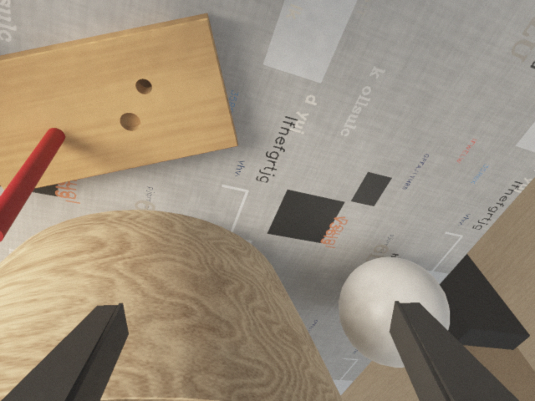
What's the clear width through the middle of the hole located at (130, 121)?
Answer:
about 0.3 inches
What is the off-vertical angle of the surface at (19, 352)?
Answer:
about 10°
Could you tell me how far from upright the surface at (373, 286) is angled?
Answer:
about 2°
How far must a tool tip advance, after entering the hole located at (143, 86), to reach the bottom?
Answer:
about 0.3 inches
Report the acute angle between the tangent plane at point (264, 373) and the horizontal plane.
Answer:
about 82°
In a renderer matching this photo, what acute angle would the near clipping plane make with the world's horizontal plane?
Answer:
about 38°
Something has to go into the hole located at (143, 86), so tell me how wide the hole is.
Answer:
about 0.3 inches
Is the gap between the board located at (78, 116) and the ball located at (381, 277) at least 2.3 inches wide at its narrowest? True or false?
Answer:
true
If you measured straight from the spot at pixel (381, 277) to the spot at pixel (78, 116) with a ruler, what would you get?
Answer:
about 7.1 inches
